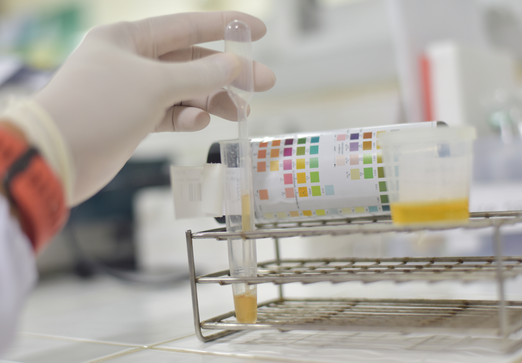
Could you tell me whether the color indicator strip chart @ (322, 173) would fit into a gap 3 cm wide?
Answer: no
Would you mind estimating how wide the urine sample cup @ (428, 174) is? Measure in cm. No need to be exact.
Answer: 5 cm
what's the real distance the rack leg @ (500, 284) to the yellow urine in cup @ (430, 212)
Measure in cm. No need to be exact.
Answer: 5 cm
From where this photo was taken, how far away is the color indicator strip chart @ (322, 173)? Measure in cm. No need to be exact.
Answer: 44 cm
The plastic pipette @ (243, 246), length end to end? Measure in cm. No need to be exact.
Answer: 18 cm
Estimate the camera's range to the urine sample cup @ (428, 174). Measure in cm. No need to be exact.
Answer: 40 cm
